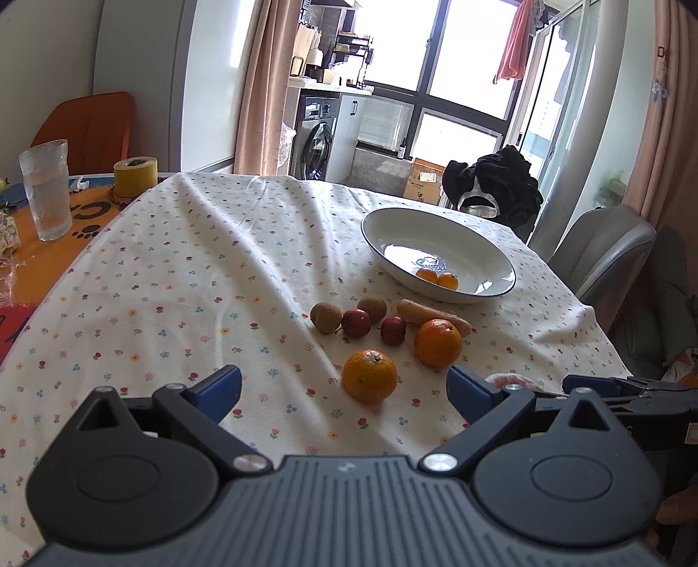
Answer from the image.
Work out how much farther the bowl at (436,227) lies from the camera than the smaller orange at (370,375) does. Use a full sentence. The depth of the bowl at (436,227) minus the depth of the smaller orange at (370,375) comes out to 24.8 centimetres.
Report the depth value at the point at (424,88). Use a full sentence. The z-distance from the camera to the point at (424,88) is 239.9 centimetres.
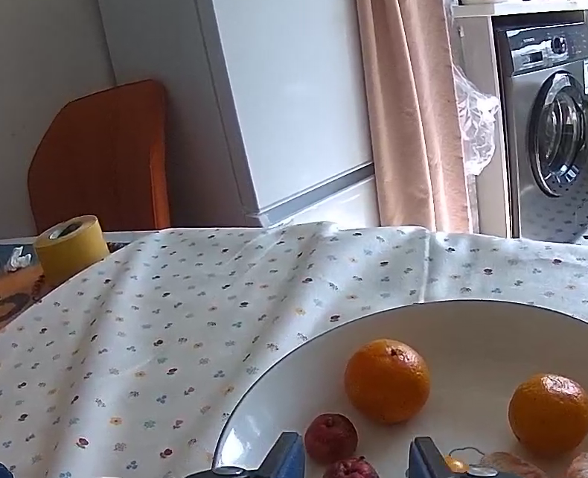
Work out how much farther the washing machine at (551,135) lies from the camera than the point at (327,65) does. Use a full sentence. The depth of the washing machine at (551,135) minus the depth of the point at (327,65) comes out to 55.2 centimetres.
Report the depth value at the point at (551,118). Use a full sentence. The z-distance from the camera to the point at (551,118) is 168.1 centimetres.
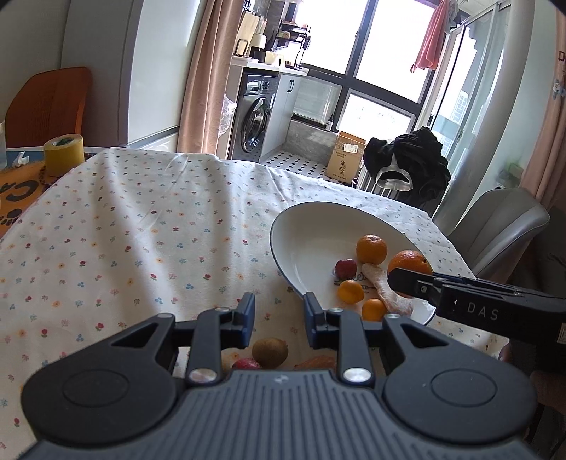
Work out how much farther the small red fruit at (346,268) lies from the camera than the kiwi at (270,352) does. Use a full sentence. The depth of the small red fruit at (346,268) minus the depth of the kiwi at (270,352) comes out to 9.8 centimetres.
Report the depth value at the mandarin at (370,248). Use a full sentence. The z-distance from the camera to the mandarin at (370,248) is 30.5 centimetres.
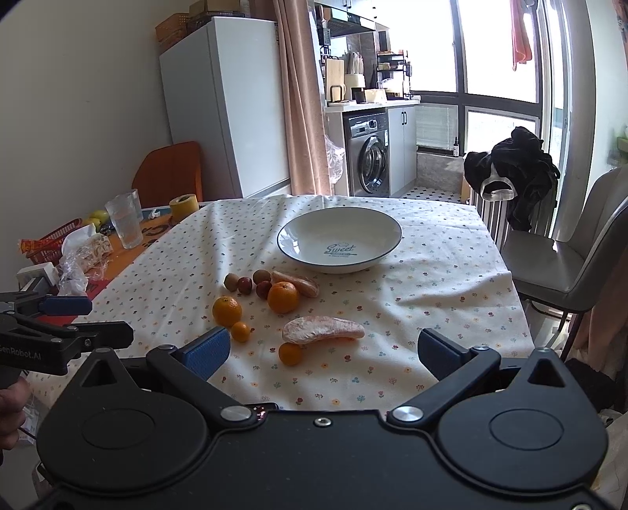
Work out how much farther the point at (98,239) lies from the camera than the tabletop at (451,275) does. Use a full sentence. The depth of the point at (98,239) minus the depth of the tabletop at (451,275) comes out to 16.6 centimetres.
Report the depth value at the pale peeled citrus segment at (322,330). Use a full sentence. The z-distance from the camera to the pale peeled citrus segment at (322,330) is 32.1 centimetres.
